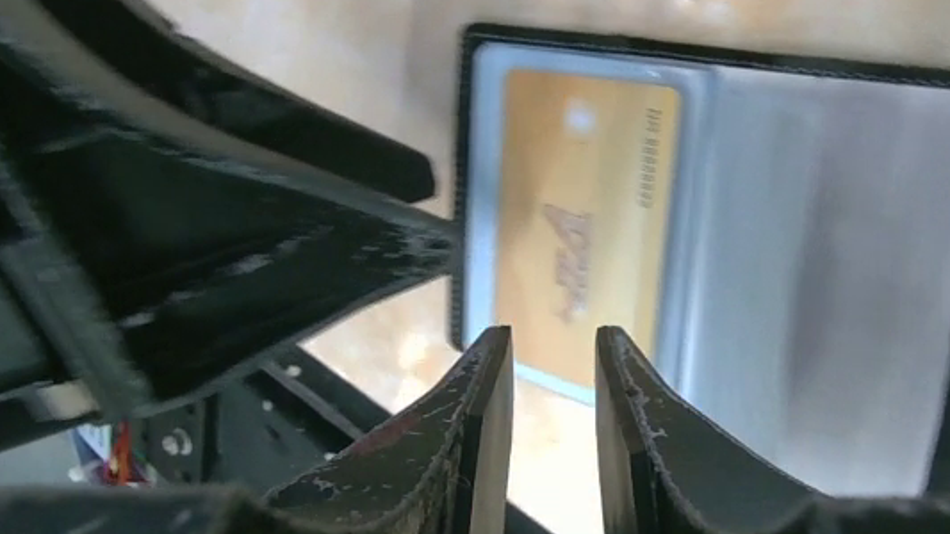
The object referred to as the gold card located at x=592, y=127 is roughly 9 cm long.
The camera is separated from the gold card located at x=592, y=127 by 20 cm.
